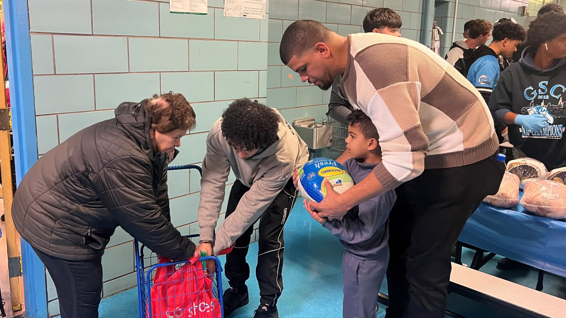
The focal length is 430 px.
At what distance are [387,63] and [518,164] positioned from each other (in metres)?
1.45

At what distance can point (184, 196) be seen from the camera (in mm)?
2703

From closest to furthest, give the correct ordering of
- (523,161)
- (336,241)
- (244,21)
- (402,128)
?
(402,128)
(523,161)
(244,21)
(336,241)

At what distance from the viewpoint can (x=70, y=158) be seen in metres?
1.53

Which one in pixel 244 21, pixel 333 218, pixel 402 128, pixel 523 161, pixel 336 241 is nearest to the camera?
pixel 402 128

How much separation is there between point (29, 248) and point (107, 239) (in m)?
0.69

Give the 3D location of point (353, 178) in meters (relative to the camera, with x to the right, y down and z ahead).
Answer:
(0.28, 0.08, 1.68)

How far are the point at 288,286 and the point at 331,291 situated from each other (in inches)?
10.3

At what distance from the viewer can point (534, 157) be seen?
104 inches

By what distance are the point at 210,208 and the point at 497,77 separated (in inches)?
98.5

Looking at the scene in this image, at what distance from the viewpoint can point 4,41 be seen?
2.03 m

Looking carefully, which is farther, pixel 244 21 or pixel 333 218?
pixel 244 21

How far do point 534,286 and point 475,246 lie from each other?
2.67 feet

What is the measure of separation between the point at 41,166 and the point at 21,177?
61 centimetres

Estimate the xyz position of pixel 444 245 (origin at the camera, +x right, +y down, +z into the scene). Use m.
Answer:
(0.62, 0.33, 1.63)

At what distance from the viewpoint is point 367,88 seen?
1310 millimetres

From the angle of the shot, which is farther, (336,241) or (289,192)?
(336,241)

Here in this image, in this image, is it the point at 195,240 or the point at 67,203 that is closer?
the point at 67,203

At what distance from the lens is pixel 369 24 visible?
117 inches

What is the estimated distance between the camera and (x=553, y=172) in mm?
2203

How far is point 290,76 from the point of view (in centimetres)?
388

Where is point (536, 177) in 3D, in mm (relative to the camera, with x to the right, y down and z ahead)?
(1337, 96, 2266)

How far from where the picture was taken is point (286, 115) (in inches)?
156
